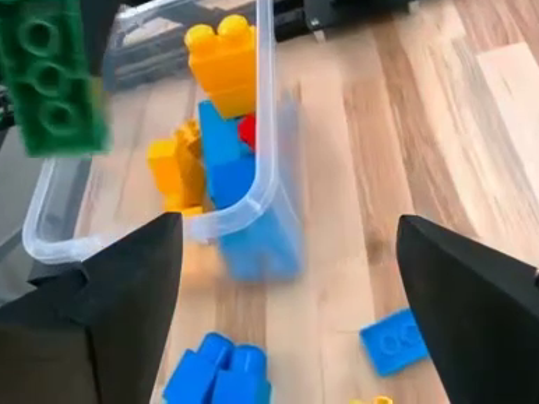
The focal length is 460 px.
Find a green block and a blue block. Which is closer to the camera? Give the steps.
Green block: pixel (32, 18), depth: about 16.3 cm
Blue block: pixel (393, 338), depth: about 31.6 cm
Compare the depths: 16.3 < 31.6
Closer: green block
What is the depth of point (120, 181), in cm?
53.1
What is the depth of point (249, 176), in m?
0.38
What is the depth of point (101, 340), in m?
0.06
